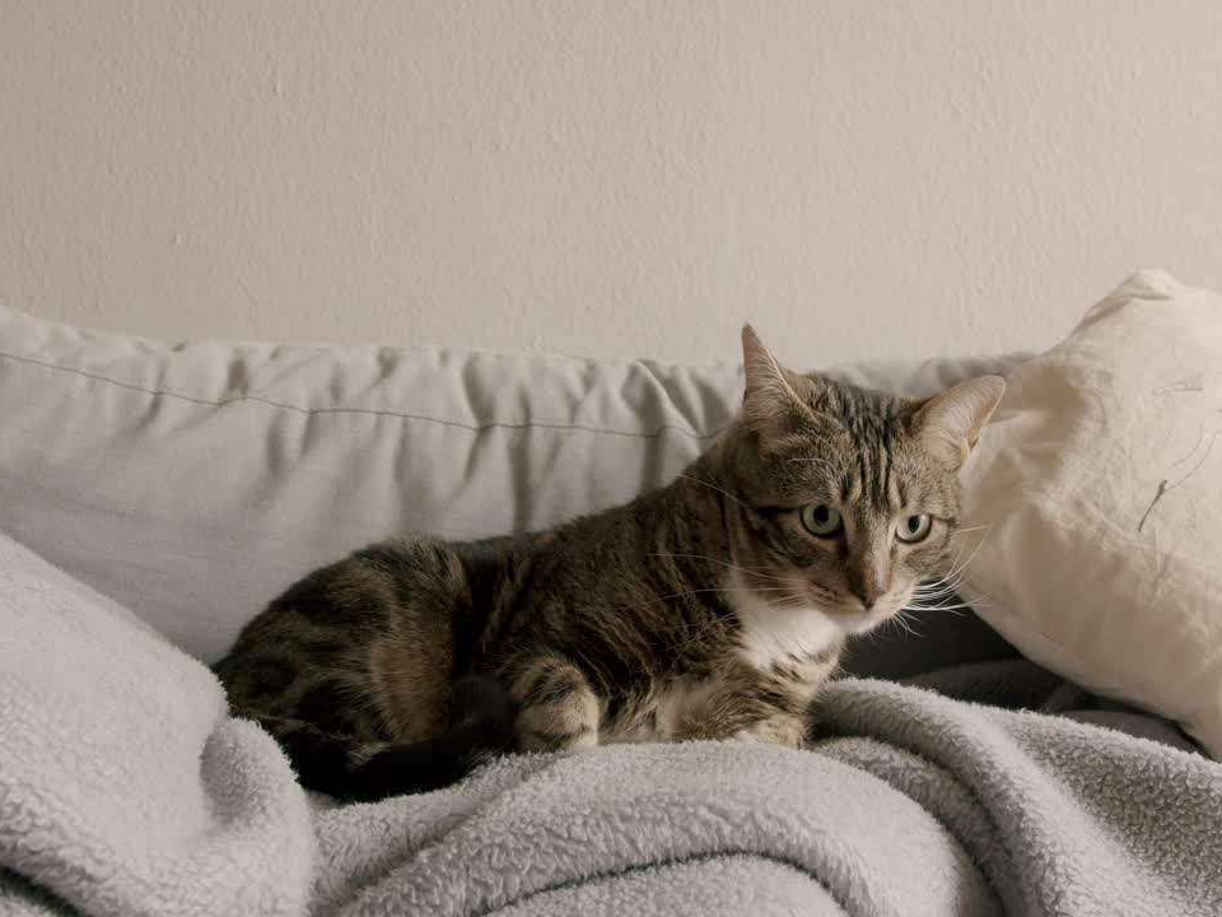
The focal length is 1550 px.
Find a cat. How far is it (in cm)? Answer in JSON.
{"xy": [625, 599], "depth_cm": 79.3}
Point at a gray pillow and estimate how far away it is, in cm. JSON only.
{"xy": [255, 442], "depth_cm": 89.9}
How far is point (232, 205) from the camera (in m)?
1.120
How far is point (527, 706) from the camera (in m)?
0.740
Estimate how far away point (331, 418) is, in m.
0.912
